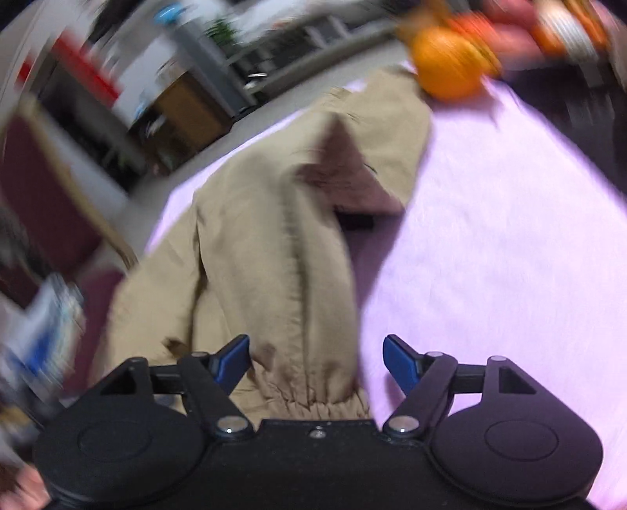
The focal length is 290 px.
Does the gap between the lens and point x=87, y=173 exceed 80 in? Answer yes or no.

Yes.

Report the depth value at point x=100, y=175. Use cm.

That's 271.5 cm.

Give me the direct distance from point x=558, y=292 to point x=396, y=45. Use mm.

2174 mm or so.

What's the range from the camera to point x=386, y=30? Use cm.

Maybe 160.1 cm.

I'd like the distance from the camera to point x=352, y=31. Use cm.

Estimated at 157.3 cm.

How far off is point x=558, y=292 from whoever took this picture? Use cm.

Its depth is about 13.6 cm.

